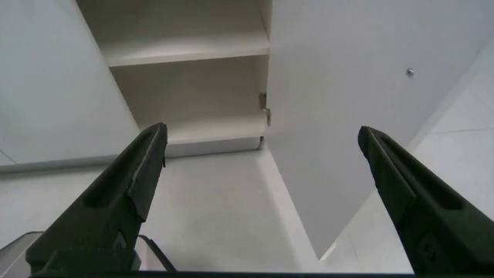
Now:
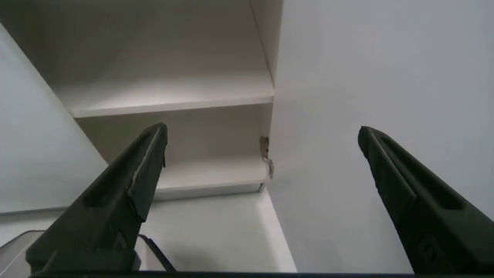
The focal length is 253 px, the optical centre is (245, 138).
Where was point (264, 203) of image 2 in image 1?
[265, 158]
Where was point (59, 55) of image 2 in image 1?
[90, 22]
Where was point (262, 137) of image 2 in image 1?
[260, 94]
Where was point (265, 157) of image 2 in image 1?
[264, 108]
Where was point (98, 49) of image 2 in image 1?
[122, 18]
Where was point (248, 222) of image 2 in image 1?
[249, 173]
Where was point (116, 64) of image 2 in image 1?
[137, 28]
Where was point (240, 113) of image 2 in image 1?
[241, 81]
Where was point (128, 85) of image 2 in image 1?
[149, 42]
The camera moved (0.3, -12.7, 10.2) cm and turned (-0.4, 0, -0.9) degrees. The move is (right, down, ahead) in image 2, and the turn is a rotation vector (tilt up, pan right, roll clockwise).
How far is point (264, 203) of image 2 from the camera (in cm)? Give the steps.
In image 1: (265, 158)
Lens distortion: small
Corrected for the turn = (265, 158) rotated by (0.4, 0, 0.9) degrees = (265, 157)
Disparity in y = 157 − 203 = -46 px
Pixels from centre = 157 − 138 = 19 px
Depth = (focal length × move down − pixels from centre × move ahead) ÷ disparity = (253 × (-12.7) − 19 × 10.2) ÷ (-46) = (-3213.1 − 193.8) ÷ (-46) = -3406.9 ÷ (-46) = 74.1 cm
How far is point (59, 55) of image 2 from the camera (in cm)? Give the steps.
In image 1: (90, 22)
Lens distortion: small
Corrected for the turn = (90, 22) rotated by (0.4, 0, 0.9) degrees = (91, 17)
Disparity in y = 17 − 55 = -38 px
Pixels from centre = 17 − 138 = -121 px
Depth = (focal length × move down − pixels from centre × move ahead) ÷ disparity = (253 × (-12.7) − (-121) × 10.2) ÷ (-38) = (-3213.1 − (-1234.2)) ÷ (-38) = -1978.9 ÷ (-38) = 52.1 cm
